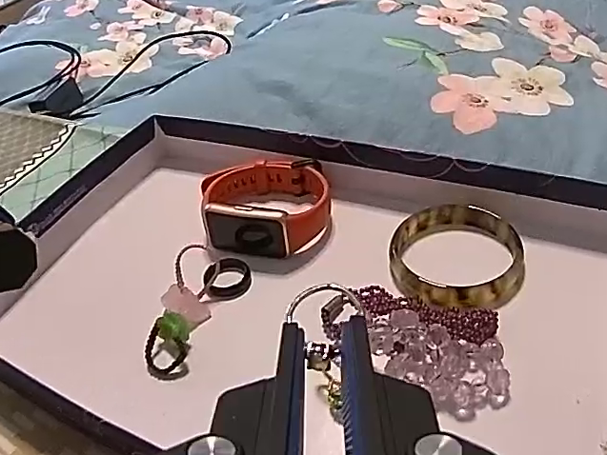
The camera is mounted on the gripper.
**Hey, how wide's the orange smartwatch? Give it in centimetres. Answer in JSON.**
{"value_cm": 6.1}

**Which is farther out, the white tray or the orange smartwatch? Answer in JSON.**
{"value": "orange smartwatch"}

